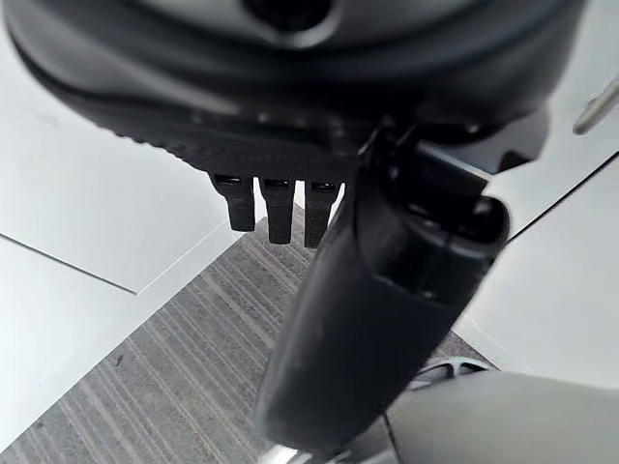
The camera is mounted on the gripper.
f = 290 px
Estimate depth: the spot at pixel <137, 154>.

Approx. 16.6 inches

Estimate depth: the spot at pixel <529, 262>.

Approx. 12.1 inches

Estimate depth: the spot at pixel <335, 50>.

Approx. 1.7 inches

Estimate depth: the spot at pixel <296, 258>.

Approx. 29.5 inches

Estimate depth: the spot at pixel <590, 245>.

Approx. 9.4 inches

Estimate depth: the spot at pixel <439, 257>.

Approx. 2.0 inches

